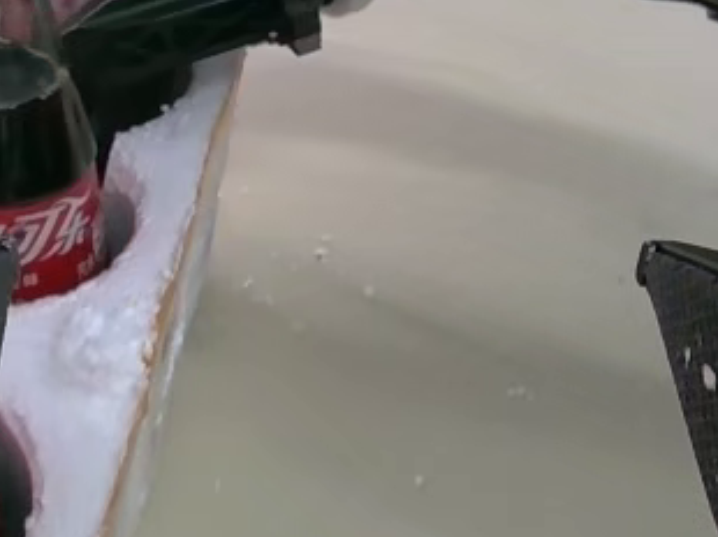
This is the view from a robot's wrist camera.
Q1. distance camera the spot at pixel column 353, row 227
(in cm) Roughly is fine. Number only.
A1. 40

Q2. Tell me how far into the scene the spot at pixel column 72, row 116 sits, measured from the camera. (in cm) Roughly is fine. Number only.
A2. 22

Q3. how far behind the spot at pixel column 8, row 82, depth-wise, is the spot at pixel column 223, row 21 (cm)? Roughly is fine. Number only.
A3. 8

Q4. Say the depth of the spot at pixel column 700, row 297. (in cm) Roughly is fine. Number only.
A4. 10

Q5. What's the distance from my viewpoint to the spot at pixel column 383, row 373 (cm)? Roughly is fine. Number only.
A5. 34

Q6. Check whether the distance from the camera to the spot at pixel column 684, row 218 exceeds 19 centimeters. (Y/N)
A6. Y

Q7. Any idea how far the spot at pixel column 700, row 297 is from the spot at pixel column 383, row 373 (cm)? Roughly is fine. Number only.
A7. 25

Q8. Say how far the spot at pixel column 353, row 227 is from the spot at pixel column 8, row 82. (in cm) Roughly is fine. Number only.
A8. 22

